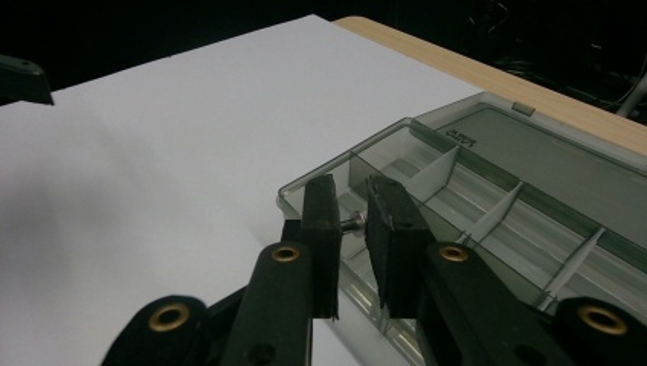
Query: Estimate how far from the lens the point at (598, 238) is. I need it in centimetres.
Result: 18.8 cm.
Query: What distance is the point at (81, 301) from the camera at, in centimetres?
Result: 20.6 cm.
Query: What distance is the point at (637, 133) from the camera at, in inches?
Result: 12.8 in.
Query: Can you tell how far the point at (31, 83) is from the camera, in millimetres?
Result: 189 mm.
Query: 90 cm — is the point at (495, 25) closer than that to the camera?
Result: No.
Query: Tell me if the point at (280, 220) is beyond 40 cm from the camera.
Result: No.
